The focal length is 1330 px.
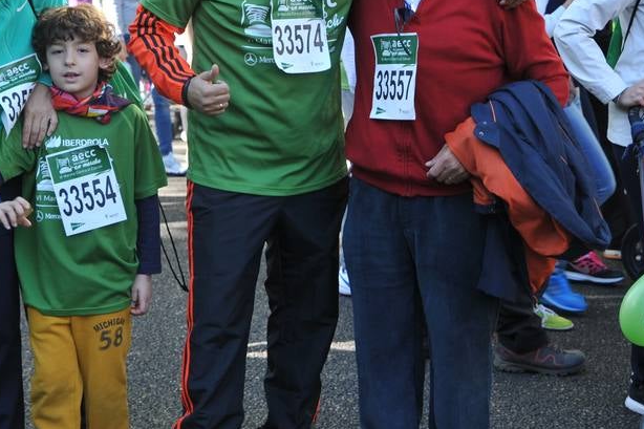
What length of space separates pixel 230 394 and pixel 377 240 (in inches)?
25.7

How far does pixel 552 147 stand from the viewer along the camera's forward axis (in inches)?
150

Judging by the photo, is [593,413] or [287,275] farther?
[593,413]

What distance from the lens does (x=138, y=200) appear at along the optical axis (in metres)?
4.27

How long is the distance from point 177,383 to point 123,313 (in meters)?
1.40

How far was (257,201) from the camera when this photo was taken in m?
4.01

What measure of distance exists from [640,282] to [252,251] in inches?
50.7

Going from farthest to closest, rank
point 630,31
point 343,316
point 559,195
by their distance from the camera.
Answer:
1. point 343,316
2. point 630,31
3. point 559,195

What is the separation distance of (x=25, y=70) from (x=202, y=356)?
1.04 metres

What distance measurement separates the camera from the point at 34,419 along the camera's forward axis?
418 cm

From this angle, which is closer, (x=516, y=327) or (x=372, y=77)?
(x=372, y=77)

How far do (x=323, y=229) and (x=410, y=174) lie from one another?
13.5 inches

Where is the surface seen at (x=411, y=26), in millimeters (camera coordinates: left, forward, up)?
(-266, 3962, 558)

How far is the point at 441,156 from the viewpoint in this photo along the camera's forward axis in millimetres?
3888

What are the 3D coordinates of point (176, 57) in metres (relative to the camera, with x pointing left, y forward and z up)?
(0.44, 3.98, 0.47)

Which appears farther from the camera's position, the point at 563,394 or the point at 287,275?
the point at 563,394

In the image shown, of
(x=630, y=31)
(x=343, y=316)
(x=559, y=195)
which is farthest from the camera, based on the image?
(x=343, y=316)

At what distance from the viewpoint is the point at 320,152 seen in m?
4.09

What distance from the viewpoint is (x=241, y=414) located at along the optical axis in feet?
13.8

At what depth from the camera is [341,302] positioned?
22.2 feet

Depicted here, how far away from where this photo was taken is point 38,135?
13.0ft

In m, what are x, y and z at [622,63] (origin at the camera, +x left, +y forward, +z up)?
(-1.09, 4.93, 0.55)

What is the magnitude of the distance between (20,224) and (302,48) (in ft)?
3.28
